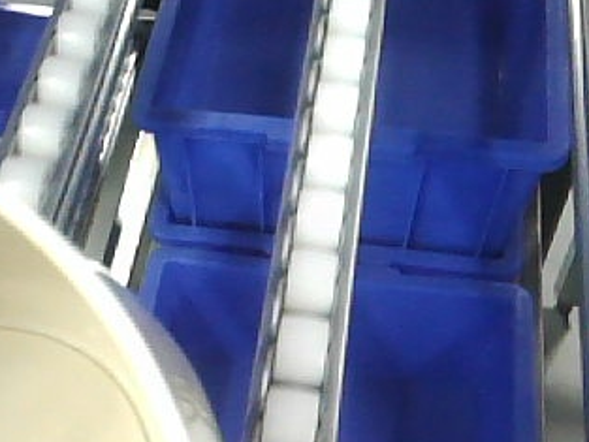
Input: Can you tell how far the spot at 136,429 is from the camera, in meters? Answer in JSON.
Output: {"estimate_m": 0.174}
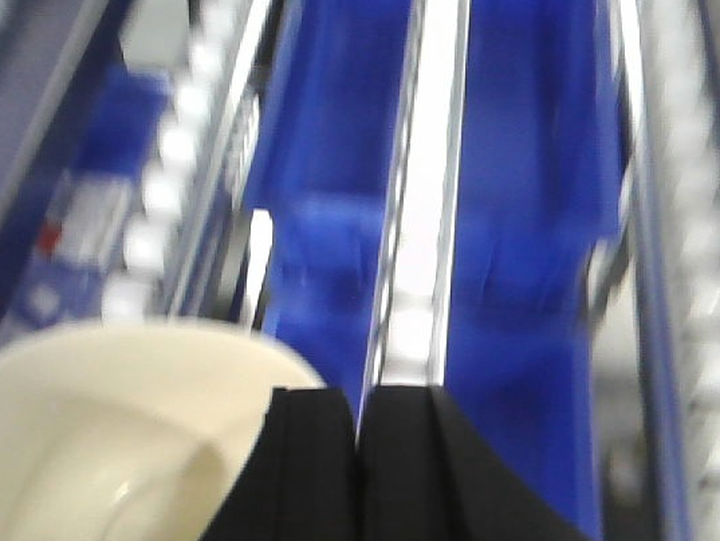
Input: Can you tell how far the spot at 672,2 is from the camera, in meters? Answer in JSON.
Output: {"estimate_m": 0.456}
